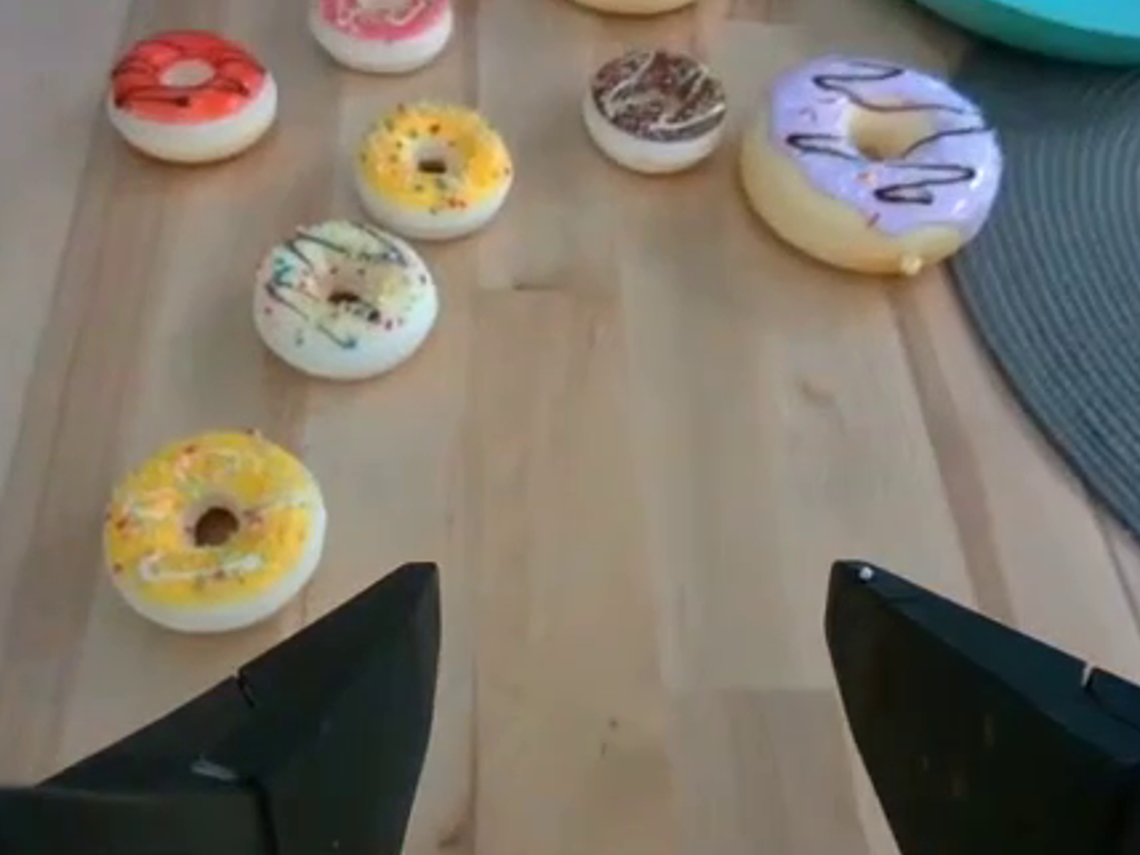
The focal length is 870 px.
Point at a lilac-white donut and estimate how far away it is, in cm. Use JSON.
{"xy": [869, 147], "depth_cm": 28.5}
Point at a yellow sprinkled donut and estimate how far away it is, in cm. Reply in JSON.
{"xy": [217, 510], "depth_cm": 20.6}
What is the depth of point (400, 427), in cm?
23.5
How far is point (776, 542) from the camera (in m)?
0.231
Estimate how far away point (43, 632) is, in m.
0.198
